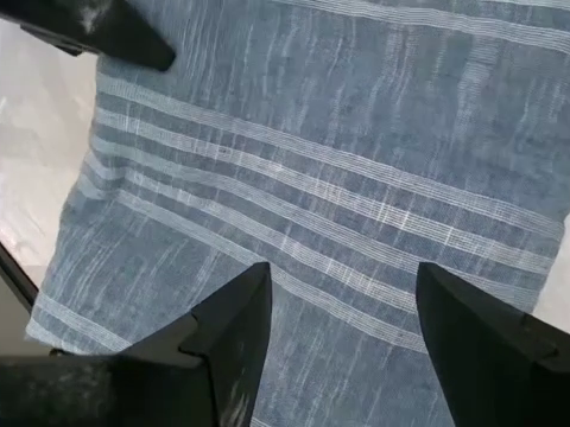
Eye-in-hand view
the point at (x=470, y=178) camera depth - 18.1 cm
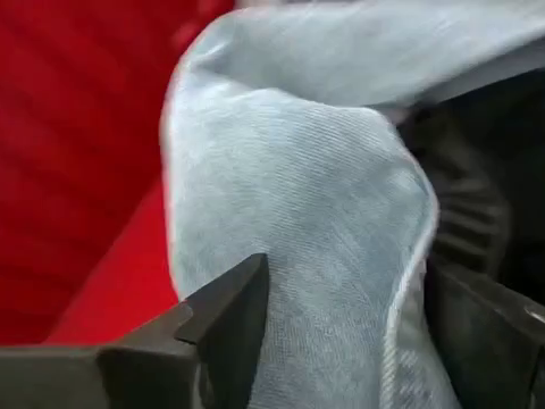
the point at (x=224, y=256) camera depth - 11.6 cm
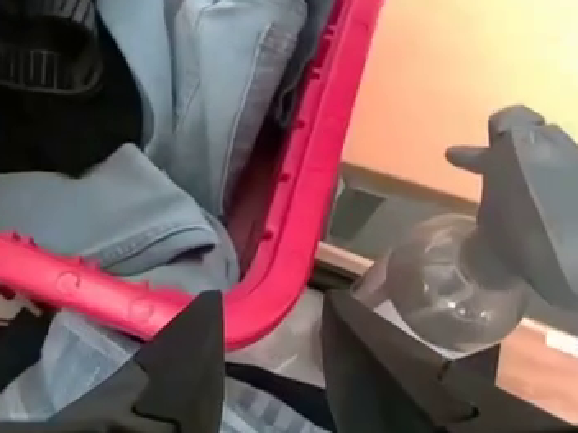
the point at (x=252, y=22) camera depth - 35.5 cm
